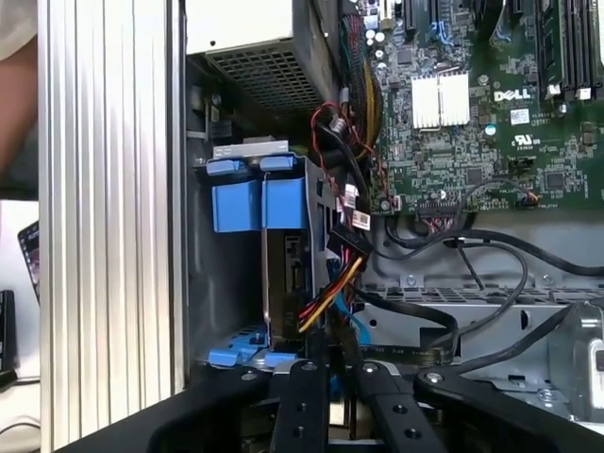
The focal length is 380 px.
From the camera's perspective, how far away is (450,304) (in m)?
0.236

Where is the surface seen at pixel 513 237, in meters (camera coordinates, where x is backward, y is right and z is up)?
(-0.302, 0.173, -0.005)

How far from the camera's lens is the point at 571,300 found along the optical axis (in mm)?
233

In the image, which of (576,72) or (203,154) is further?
(576,72)

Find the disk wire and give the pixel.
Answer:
[330, 288]

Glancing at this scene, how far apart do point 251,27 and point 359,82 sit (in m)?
0.094

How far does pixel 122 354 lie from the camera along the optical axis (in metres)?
0.396

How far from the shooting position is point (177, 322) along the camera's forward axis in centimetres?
19.9

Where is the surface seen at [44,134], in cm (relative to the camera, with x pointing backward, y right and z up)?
(-44.0, -30.5, 11.5)

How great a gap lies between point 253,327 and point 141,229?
0.197 metres

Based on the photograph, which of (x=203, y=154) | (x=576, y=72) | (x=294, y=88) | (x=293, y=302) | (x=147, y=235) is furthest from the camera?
(x=147, y=235)

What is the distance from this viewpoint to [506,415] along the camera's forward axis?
79 millimetres

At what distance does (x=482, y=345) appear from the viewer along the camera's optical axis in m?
0.225

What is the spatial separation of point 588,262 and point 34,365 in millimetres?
688

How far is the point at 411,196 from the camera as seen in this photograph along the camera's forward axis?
317 millimetres

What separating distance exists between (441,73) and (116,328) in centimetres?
40.5

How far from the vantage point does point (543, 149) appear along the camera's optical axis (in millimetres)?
295

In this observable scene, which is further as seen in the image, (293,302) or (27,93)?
(27,93)
